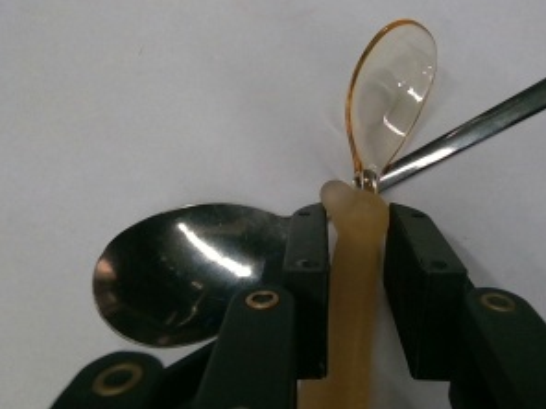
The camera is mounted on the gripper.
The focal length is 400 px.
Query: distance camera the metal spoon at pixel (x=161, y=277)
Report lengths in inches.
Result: About 4.1 inches.
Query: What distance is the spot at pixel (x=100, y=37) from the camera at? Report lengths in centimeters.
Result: The depth is 14.6 centimeters.
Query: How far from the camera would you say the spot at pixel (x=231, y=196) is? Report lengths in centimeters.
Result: Maybe 12.1 centimeters.
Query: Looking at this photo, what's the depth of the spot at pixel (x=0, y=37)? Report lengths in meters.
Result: It's about 0.152 meters away.
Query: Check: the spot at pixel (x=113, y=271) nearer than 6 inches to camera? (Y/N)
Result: Y
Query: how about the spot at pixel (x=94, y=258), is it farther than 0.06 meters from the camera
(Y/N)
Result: Y
